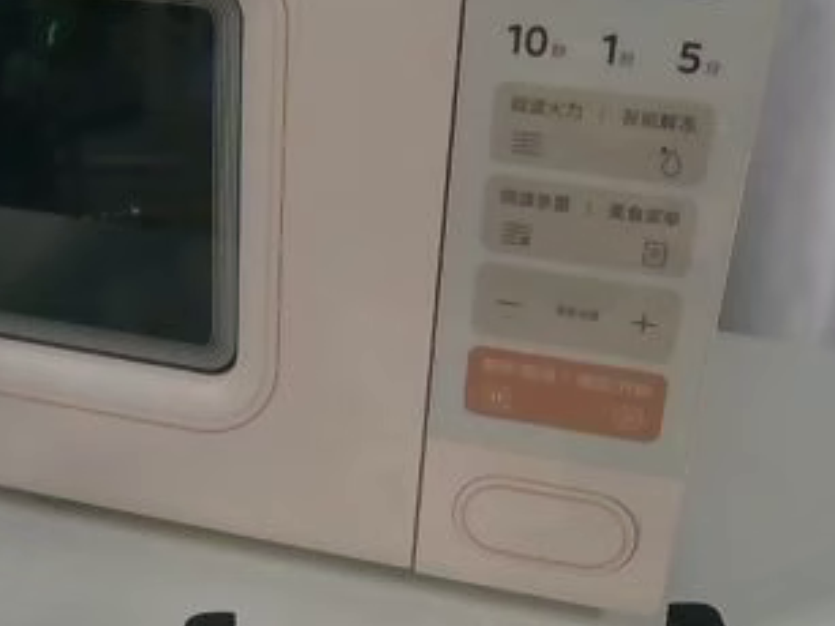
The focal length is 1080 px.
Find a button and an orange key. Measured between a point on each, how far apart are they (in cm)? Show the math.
Button: at (545, 518), depth: about 33.6 cm
Orange key: at (564, 396), depth: about 31.9 cm
Gap across the image: about 4.0 cm
Depth gap = 33.6 - 31.9 = 1.7 cm
Total distance = sqrt(gap across the image^2 + depth gap^2) = sqrt(4.0^2 + 1.7^2) = 4.3 cm
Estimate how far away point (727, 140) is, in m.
0.282
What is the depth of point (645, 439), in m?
0.318
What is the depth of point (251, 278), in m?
0.332
